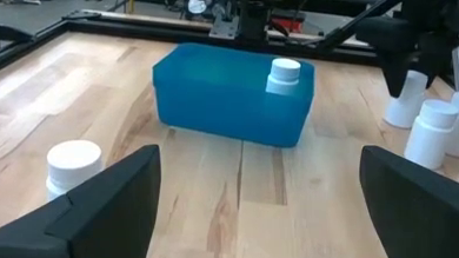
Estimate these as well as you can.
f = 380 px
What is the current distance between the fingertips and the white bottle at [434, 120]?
38.2 cm

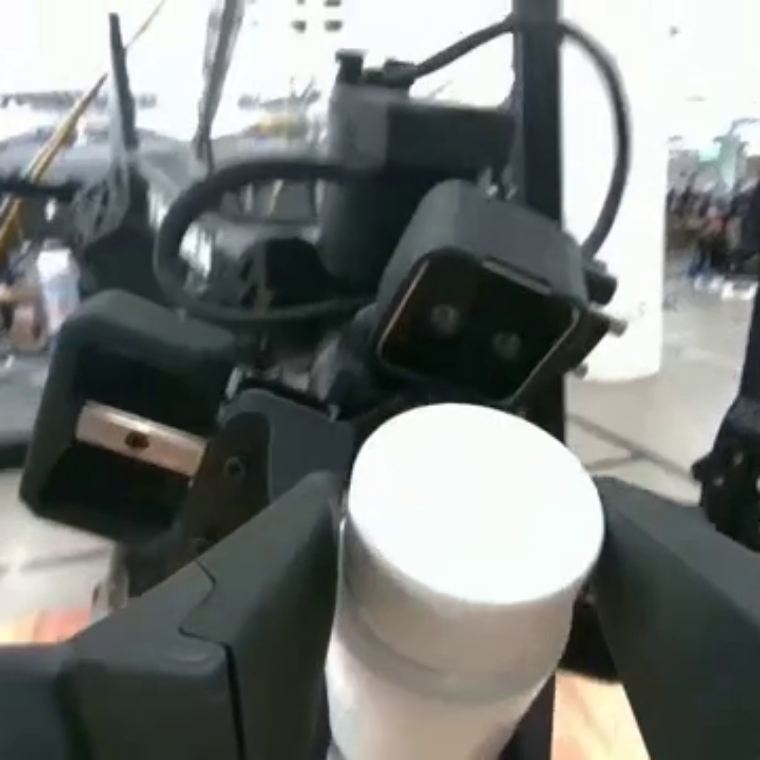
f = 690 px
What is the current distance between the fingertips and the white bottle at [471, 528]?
2.2 cm

